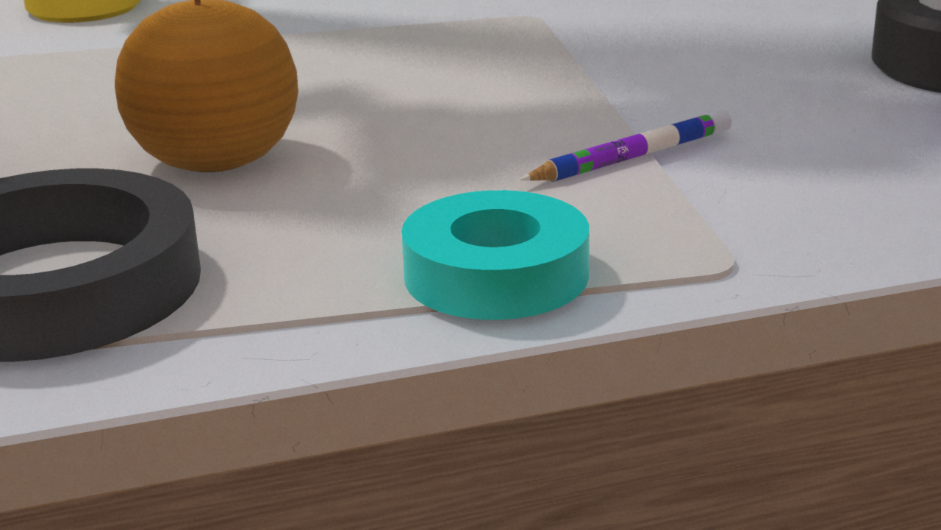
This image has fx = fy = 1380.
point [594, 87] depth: 0.676 metres
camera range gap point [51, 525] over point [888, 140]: 0.755 metres
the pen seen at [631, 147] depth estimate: 0.586 metres
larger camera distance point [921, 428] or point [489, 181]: Point [921, 428]
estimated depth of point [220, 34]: 0.554 metres
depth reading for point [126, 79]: 0.560 metres
